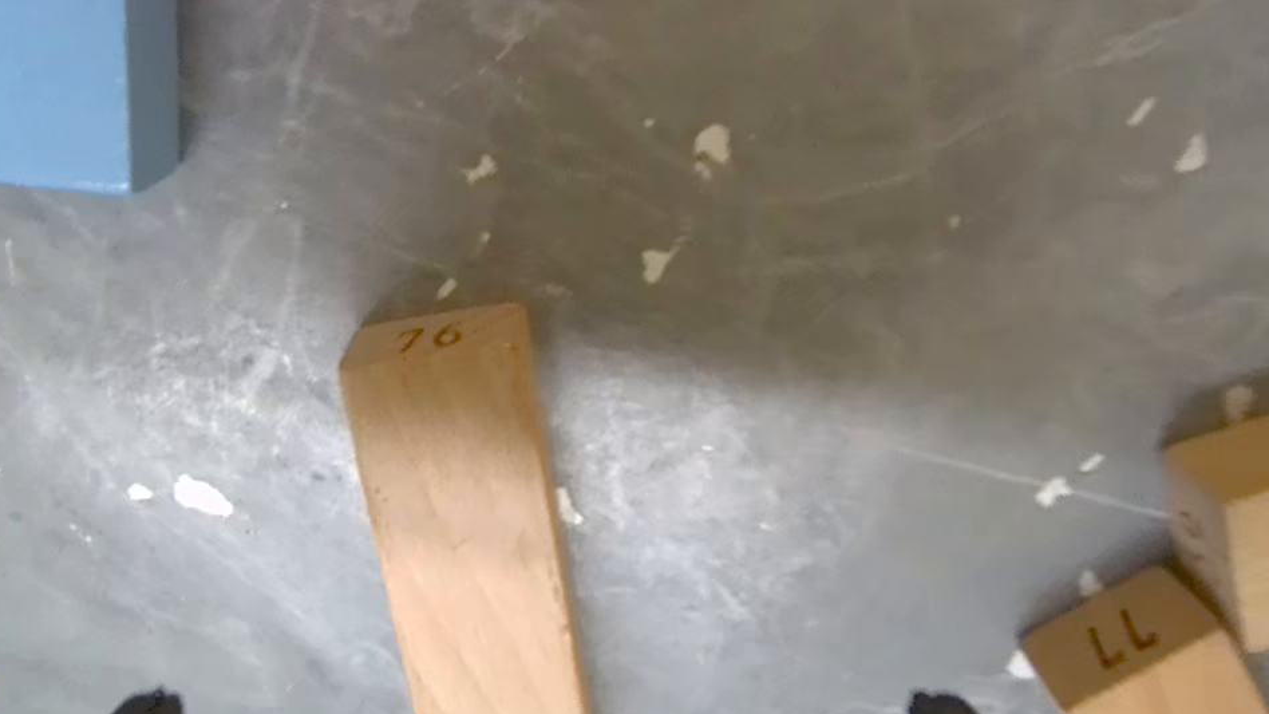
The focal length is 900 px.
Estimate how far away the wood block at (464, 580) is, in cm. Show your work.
Actual span: about 2.4 cm
Edge pixels: (389, 592), (565, 565)
Span in the image = sqrt((565 - 389)^2 + (592 - 565)^2) = 178 px
Distance = focal length * actual span / span in the image = 900 * 2.4 / 178 = 12.1 cm
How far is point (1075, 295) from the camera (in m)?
0.128
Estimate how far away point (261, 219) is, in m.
0.125
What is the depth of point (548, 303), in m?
0.129
